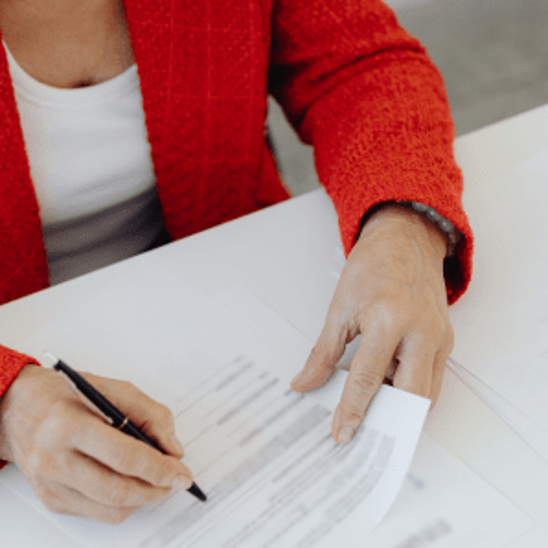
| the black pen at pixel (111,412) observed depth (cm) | 57 |
